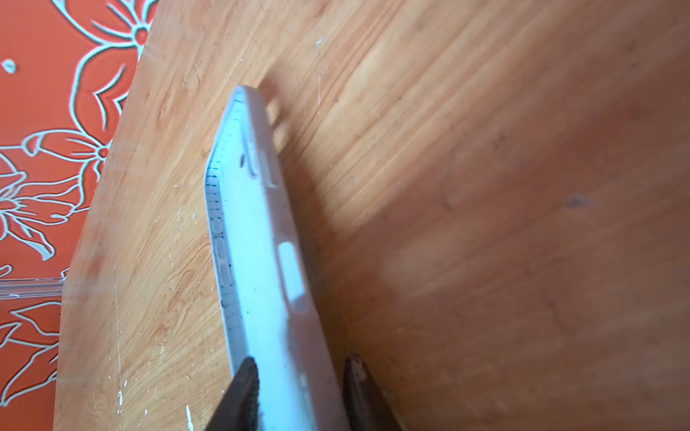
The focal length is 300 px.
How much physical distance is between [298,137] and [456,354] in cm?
9.8

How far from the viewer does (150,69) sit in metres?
0.323

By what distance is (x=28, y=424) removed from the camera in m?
0.599

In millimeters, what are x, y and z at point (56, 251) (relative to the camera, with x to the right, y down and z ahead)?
(-693, 82, 637)

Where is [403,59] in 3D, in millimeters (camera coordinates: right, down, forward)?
(19, -50, 104)

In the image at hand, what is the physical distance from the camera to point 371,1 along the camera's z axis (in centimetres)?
11.4

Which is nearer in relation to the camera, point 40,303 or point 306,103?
point 306,103

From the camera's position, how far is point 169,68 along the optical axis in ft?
0.899

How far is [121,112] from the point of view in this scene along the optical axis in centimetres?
41.0

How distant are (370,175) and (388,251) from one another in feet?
0.084

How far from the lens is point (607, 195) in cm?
7.1

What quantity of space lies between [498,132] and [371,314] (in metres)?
0.063

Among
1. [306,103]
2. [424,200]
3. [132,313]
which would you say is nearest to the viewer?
[424,200]

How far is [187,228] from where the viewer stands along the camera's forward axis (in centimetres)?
21.1

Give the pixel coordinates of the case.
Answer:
[258,236]

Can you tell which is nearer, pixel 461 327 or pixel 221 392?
pixel 461 327

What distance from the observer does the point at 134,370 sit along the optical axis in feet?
0.862

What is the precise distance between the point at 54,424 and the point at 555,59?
947mm
